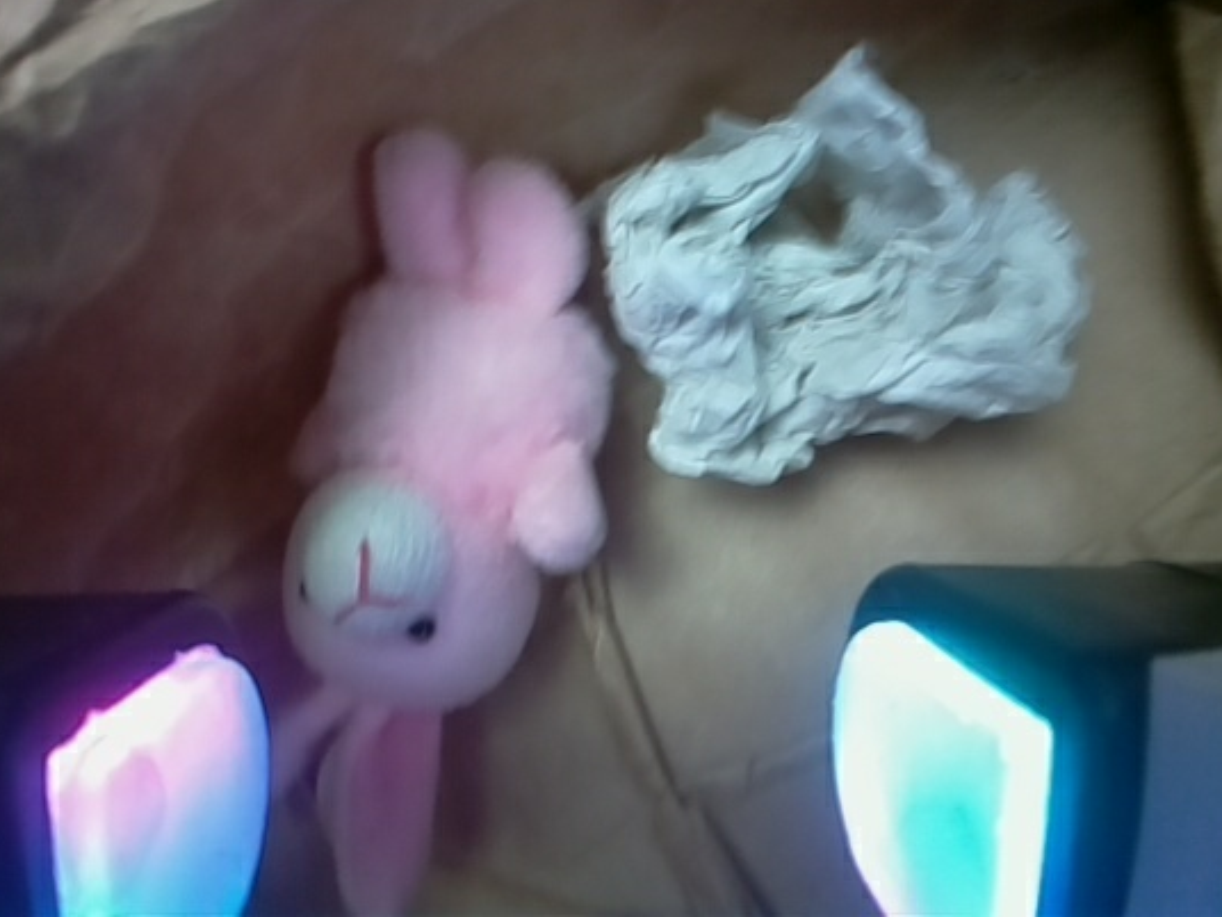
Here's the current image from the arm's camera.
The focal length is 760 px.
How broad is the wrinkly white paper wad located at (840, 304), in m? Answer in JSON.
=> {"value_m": 0.05}
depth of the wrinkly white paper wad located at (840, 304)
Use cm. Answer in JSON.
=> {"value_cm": 10}
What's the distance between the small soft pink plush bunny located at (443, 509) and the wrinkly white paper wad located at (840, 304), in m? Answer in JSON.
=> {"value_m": 0.06}
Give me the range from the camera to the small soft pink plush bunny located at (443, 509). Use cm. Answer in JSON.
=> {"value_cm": 9}
